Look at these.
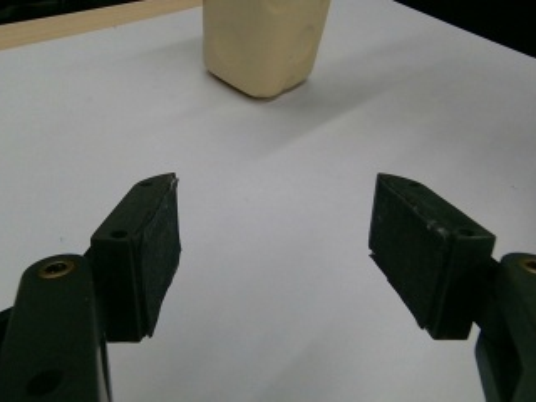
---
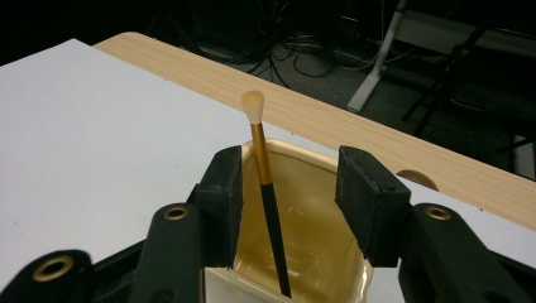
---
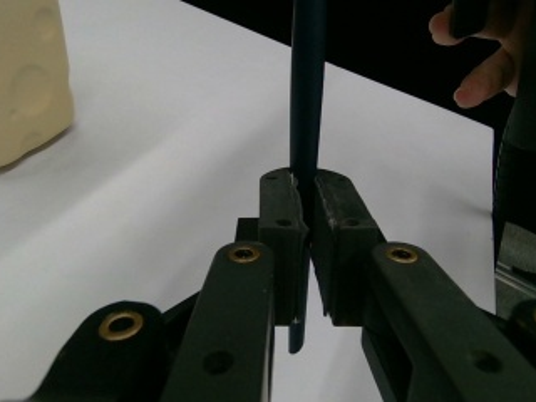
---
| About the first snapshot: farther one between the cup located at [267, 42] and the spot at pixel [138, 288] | cup located at [267, 42] |
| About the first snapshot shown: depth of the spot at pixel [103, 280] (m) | 0.072 |
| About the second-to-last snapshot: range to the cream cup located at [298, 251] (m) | 0.224 |
